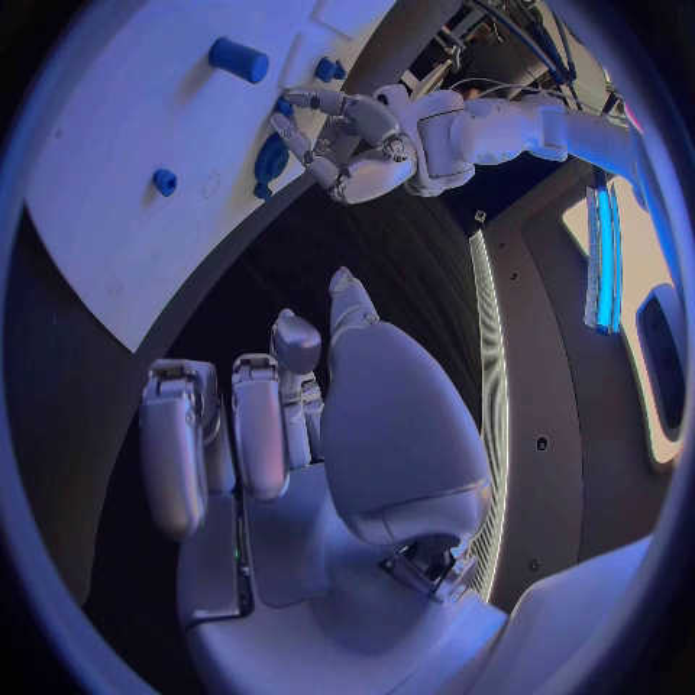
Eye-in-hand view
What distance separates pixel <230, 217> from the camera in cm?
21.2
What distance separates pixel <203, 243> from the camera in cm?
19.0
What distance separates pixel <194, 207> from the camera in cm?
14.3
